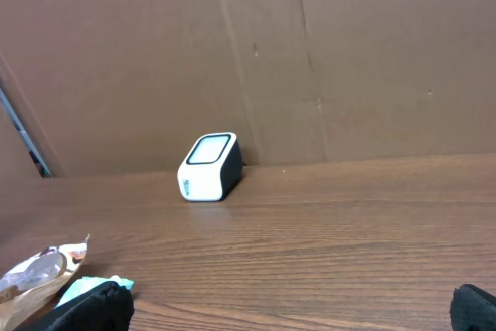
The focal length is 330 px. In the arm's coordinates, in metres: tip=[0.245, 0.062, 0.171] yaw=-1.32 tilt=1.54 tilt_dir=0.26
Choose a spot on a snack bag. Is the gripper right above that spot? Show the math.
Snack bag: pixel (28, 286)
Where the gripper would land: below the image
Error right in the image ≈ -0.341 m
Error up in the image ≈ 0.207 m
Image right, in the arm's axes = (cos(yaw), sin(yaw)) = (cos(-1.32), sin(-1.32)) = (0.248, -0.969)
Image up, in the arm's axes = (-sin(yaw), cos(yaw)) = (0.969, 0.248)
Move = error right × image right + error up × image up = -0.341 × (0.248, -0.969) + 0.207 × (0.969, 0.248) = (0.116, 0.382) m
New position = tip + move = (0.245, 0.062) + (0.116, 0.382) = (0.361, 0.444) m
Length of the move = √(0.116² + 0.382²) = 0.399 m
Lined up (within 0.02 m)? 0.399 ≥ 0.02, so no
